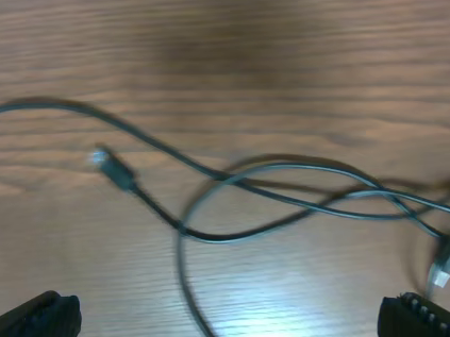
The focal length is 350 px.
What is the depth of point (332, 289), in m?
0.27
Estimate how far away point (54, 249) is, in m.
0.27
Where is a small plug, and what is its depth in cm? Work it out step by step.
Location: (113, 167)
Edges: (95, 150), (133, 187)
Size in pixels = √((133 − 95)² + (187 − 150)²) = 53 px
True size ≈ 4.2 cm
Depth = focal length × true size ÷ size in pixels = 350 × 4.2 ÷ 53 = 27.7 cm
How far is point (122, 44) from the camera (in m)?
0.27
